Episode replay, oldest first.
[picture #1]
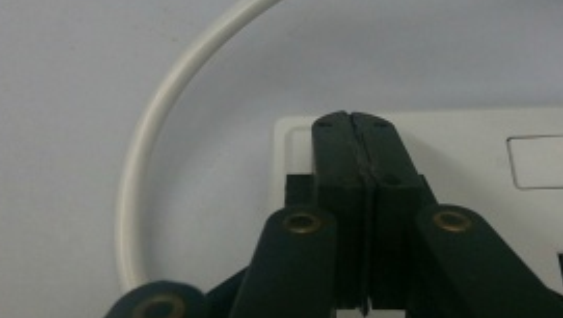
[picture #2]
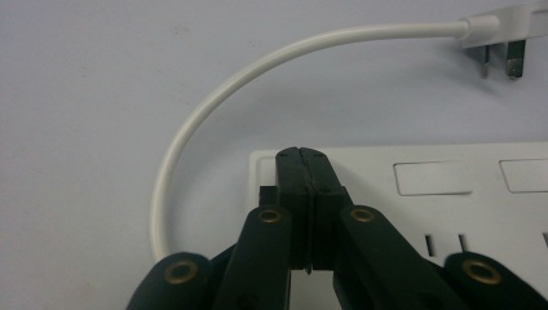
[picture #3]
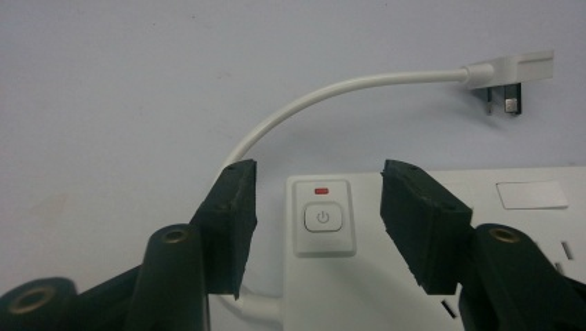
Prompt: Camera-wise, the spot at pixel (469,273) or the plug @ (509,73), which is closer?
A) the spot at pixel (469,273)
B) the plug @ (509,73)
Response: A)

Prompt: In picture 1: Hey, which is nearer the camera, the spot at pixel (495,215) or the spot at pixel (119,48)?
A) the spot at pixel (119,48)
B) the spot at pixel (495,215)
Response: B)

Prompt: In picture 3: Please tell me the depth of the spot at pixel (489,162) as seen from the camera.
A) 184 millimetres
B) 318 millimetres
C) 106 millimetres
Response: A)

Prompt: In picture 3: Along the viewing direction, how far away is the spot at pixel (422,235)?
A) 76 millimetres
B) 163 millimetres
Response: A)

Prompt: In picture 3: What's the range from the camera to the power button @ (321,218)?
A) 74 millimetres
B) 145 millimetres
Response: B)

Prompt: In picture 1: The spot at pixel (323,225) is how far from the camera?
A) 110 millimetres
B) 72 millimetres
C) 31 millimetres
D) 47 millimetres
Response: B)

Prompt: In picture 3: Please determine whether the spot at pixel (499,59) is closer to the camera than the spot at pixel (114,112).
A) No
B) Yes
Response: B)

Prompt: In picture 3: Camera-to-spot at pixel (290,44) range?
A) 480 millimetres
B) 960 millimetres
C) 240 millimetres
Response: C)

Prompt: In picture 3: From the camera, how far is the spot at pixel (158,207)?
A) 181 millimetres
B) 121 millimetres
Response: A)

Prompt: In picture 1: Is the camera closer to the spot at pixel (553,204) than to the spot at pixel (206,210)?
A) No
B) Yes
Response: B)

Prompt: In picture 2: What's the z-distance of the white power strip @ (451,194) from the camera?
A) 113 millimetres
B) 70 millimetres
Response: A)

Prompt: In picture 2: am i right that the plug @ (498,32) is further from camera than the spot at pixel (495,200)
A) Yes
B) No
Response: A)

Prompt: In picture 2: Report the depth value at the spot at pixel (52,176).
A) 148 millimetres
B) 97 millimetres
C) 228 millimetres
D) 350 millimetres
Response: A)

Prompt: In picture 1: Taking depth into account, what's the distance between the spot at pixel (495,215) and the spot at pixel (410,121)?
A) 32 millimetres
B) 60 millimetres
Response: A)

